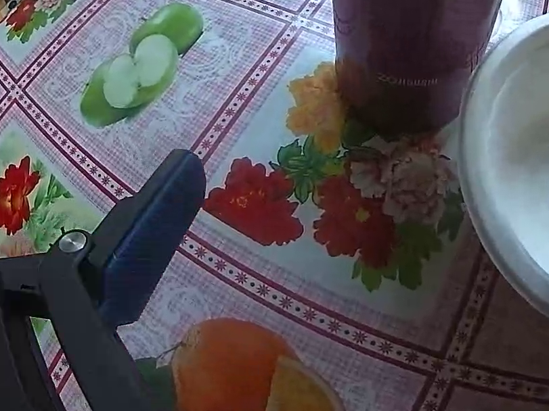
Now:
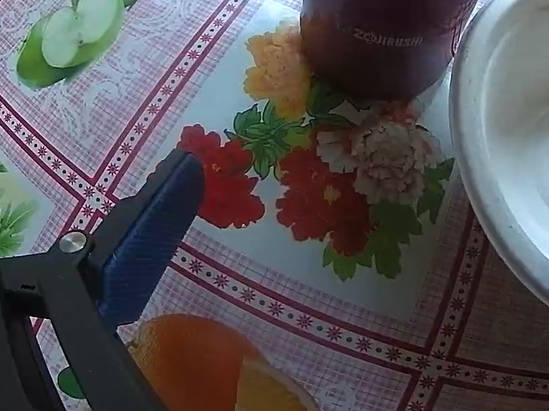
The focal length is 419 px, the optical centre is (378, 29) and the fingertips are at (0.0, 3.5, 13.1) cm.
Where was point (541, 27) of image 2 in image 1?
out of view
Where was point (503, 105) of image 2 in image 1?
[515, 133]
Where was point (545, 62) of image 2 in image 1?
out of view
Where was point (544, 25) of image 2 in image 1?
out of view
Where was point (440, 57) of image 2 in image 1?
[459, 92]
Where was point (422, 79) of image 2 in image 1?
[444, 113]
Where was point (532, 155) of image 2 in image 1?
[545, 179]
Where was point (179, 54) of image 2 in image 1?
[229, 96]
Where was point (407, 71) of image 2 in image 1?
[430, 106]
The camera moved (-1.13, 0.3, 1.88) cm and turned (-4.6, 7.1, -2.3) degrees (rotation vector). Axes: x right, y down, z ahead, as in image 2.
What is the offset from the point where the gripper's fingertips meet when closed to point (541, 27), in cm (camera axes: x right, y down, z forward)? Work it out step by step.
Same point in image 1: out of view, so can't triangulate
Depth by eye ≈ 14.1 cm
Right of the camera ≈ 5.8 cm
Down from the camera ≈ -0.1 cm
Offset = (right, down, depth) − fingertips = (5.8, -0.1, 14.1) − (0.0, 3.5, 13.1) = (5.8, -3.6, 1.0) cm
Would closing now pinch that exact spot? no
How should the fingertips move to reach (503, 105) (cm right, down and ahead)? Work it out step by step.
Same point in image 1: (515, 133)
Lens distortion: small
Corrected for the turn = (515, 133) rotated by (4.6, -7.1, 2.3) degrees = (454, 99)
Parallax in x = 454 − 503 = -49 px
Pixels from centre = 454 − 378 = 76 px
Depth = (focal length × move right − pixels from centre × move ahead) ÷ parallax = (419 × (-1.13) − 76 × 1.88) ÷ (-49) = (-473.47 − 142.88) ÷ (-49) = -616.35 ÷ (-49) = 12.6 cm
Right of the camera ≈ 3.9 cm
Down from the camera ≈ 2.4 cm
Offset = (right, down, depth) − fingertips = (3.9, 2.4, 12.6) − (0.0, 3.5, 13.1) = (3.9, -1.1, -0.5) cm
Would closing now pinch that exact spot? maybe
